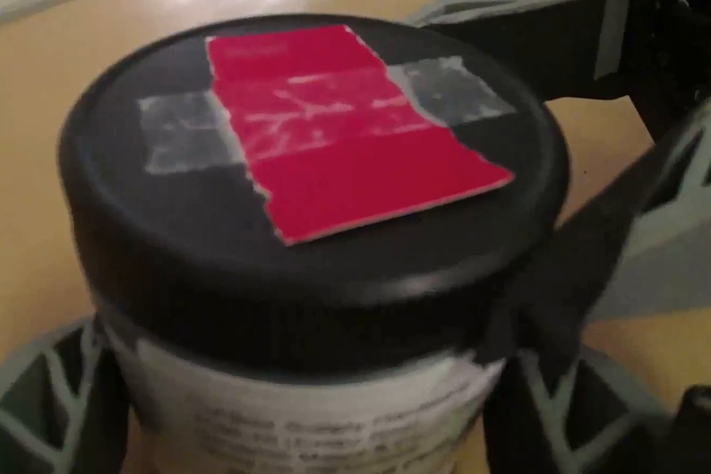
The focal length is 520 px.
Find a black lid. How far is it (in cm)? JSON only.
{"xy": [185, 254], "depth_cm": 5.3}
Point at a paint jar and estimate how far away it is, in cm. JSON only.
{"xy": [309, 382], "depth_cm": 6.0}
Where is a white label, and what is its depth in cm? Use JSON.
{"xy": [290, 467], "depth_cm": 7.1}
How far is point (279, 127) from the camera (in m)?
0.067
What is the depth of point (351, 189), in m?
0.060
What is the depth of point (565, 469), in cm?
6.3
